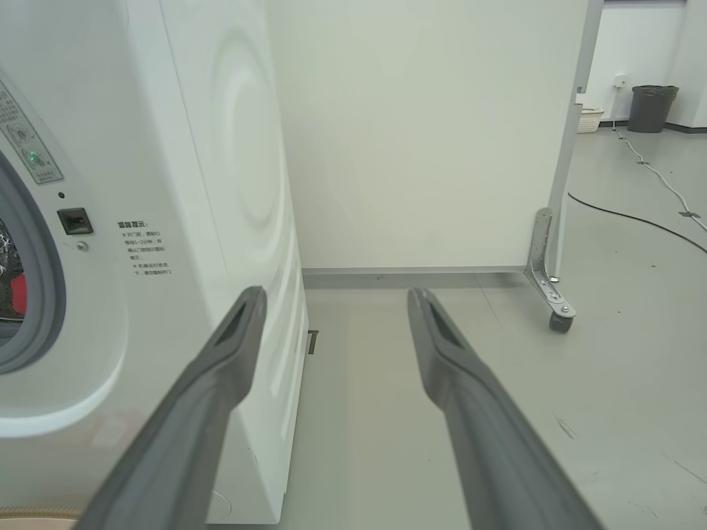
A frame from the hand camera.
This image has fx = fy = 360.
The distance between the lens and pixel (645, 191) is 1562 mm.
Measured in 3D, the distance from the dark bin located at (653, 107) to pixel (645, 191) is 1428 mm.
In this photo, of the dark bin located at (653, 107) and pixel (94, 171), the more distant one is the dark bin located at (653, 107).
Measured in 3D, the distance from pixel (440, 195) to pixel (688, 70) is 2783 mm.
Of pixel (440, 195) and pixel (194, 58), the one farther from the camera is pixel (440, 195).
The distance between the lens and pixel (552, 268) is 970 mm.
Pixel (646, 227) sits 1274 mm from the camera.
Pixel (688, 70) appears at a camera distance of 2421 mm.
